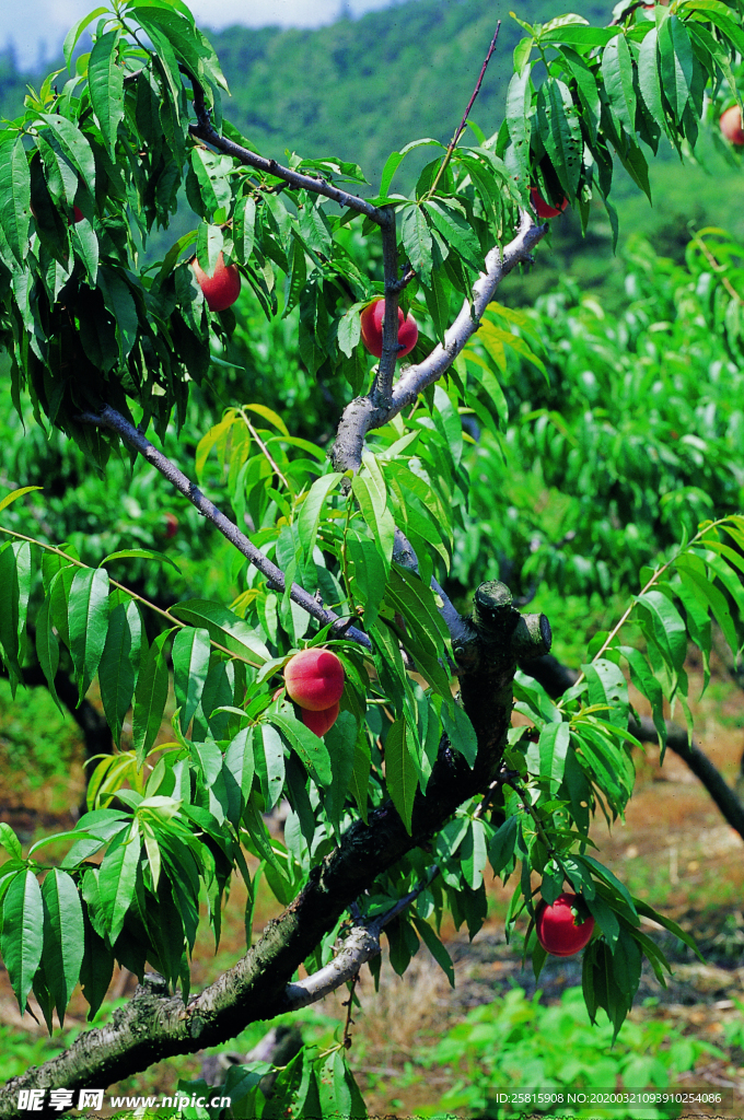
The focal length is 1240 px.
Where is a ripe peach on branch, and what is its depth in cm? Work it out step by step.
Location: (564, 925)
Edges: (558, 895), (568, 955)
Span in the image = sqrt((568 - 558)^2 + (955 - 895)^2) = 61 px
Actual span ≈ 6.9 cm
Depth = focal length * actual span / span in the image = 1240 * 6.9 / 61 = 140.3 cm
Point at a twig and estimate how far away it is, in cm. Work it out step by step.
Location: (220, 521)
Edges: (101, 411), (370, 646)
Span in the image = sqrt((370 - 101)^2 + (646 - 411)^2) = 357 px
Actual span ≈ 37.1 cm
Depth = focal length * actual span / span in the image = 1240 * 37.1 / 357 = 128.9 cm
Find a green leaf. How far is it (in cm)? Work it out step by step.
Location: (61, 936)
Edges: (58, 868), (62, 1025)
Span in the image = sqrt((62 - 58)^2 + (1025 - 868)^2) = 157 px
Actual span ≈ 14.0 cm
Depth = focal length * actual span / span in the image = 1240 * 14.0 / 157 = 110.6 cm
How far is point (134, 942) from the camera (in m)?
1.19
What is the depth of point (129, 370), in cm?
133.0
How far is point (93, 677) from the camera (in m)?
1.12
